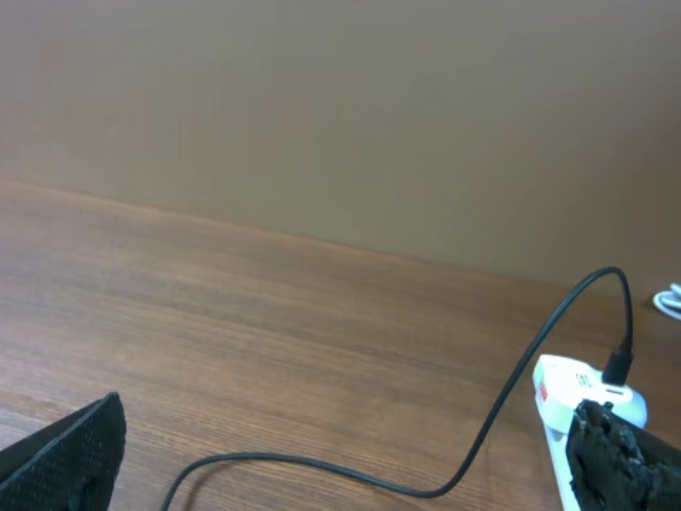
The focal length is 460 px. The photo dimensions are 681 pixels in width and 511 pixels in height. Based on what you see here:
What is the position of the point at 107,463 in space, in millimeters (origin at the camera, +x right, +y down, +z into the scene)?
(-45, 40, 88)

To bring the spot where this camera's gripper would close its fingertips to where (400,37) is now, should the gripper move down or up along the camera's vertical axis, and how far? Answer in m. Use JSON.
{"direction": "up", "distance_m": 0.284}

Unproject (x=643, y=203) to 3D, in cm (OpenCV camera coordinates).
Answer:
(36.6, -6.3, 54.7)

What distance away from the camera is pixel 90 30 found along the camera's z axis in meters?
0.590

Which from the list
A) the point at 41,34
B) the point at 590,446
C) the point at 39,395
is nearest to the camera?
the point at 590,446

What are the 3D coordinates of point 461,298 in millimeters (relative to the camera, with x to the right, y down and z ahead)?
(143, 51, 541)

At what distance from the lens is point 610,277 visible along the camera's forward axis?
593mm

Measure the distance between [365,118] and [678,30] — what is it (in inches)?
13.48

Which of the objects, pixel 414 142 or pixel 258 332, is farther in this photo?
pixel 414 142

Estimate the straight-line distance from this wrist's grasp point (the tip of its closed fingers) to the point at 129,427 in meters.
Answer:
0.277

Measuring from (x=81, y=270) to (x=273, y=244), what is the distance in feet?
0.735

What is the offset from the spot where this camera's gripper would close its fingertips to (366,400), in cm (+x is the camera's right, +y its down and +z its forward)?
(2.0, 8.1, 27.2)

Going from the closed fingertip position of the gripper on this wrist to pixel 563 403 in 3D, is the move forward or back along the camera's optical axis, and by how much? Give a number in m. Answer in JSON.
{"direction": "forward", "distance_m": 0.225}

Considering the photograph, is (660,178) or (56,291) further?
(660,178)

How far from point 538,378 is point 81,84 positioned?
660mm

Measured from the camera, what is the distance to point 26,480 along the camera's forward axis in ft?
0.220

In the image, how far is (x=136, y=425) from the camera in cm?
31.8

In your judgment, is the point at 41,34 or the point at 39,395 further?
the point at 41,34

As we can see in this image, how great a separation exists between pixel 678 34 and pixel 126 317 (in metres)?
0.623

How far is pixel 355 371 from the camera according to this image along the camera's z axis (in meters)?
0.400

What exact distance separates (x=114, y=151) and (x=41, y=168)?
0.133 metres

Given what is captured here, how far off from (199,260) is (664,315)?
58.1cm

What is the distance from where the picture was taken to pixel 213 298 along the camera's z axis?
475mm

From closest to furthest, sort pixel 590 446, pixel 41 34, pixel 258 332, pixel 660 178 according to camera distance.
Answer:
pixel 590 446, pixel 258 332, pixel 660 178, pixel 41 34

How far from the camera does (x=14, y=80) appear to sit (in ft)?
2.103

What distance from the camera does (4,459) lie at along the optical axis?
67 millimetres

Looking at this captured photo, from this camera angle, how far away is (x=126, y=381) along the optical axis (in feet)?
1.165
